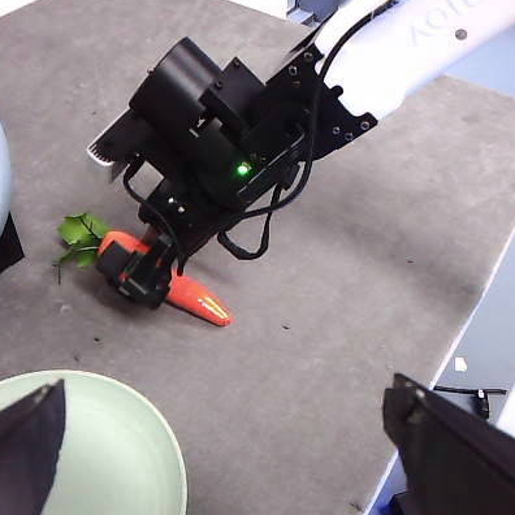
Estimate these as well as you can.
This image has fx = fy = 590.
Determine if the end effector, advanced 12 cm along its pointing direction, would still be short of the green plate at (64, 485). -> Yes
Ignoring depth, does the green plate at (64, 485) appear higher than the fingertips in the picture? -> No
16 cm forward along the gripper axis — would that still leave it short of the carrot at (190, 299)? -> Yes
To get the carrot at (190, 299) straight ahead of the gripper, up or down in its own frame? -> Down
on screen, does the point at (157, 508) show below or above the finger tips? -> Below
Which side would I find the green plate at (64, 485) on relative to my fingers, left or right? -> Left
